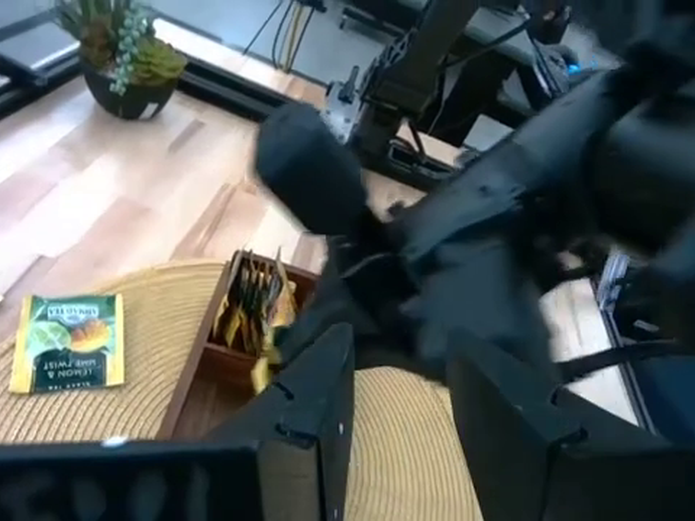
[request] If I'm looking through this camera, how far away is the surface at (316, 143)?
A) 15.9 cm B) 9.6 cm
[reply] A)
[request] 20 cm: is the surface at (219, 324) farther than that from the camera?
A) No B) Yes
[reply] B)
[request] Guess how far the surface at (29, 185) is from the lens.
A) 63.2 cm B) 42.9 cm
[reply] B)
[request] Give the depth of the surface at (465, 110) relative to the camera.
A) 161.8 cm B) 95.0 cm
[reply] B)
[request] How far is the surface at (465, 110) located from the surface at (598, 401)?
A) 264.9 cm B) 64.9 cm C) 535.2 cm D) 131.1 cm
[reply] B)
[request] Looking at this photo, is the surface at (598, 401) farther from the camera than the surface at (462, 142)?
A) Yes B) No
[reply] B)
